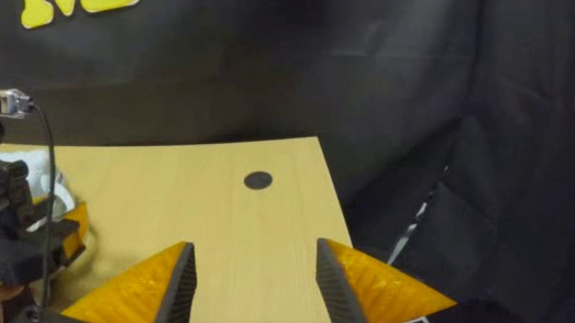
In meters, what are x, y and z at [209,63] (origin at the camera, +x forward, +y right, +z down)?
(0.692, -0.155, -0.225)

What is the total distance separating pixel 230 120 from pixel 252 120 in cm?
4.9

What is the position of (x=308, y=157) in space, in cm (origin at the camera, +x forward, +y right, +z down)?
(76.8, 4.5, -1.0)

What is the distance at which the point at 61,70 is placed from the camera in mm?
683

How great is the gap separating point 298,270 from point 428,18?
0.594 m

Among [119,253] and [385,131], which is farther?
[385,131]

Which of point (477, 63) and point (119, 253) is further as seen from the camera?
point (477, 63)

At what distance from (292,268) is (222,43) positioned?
48.7 cm

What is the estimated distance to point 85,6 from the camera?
594 millimetres

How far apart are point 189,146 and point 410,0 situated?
0.606 metres

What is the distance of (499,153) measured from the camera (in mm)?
728

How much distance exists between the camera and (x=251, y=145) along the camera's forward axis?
0.811 metres

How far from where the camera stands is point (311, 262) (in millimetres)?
538

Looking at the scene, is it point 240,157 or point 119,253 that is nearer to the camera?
point 119,253

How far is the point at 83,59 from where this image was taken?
67.1 cm

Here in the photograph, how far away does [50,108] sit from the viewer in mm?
743

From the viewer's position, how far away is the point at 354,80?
0.733 meters

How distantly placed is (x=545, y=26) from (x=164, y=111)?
0.824m

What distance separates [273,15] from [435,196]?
0.697 m

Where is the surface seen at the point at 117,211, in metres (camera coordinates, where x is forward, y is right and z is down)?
(0.628, -0.318, 0.115)

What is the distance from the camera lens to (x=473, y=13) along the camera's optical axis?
65.3 centimetres
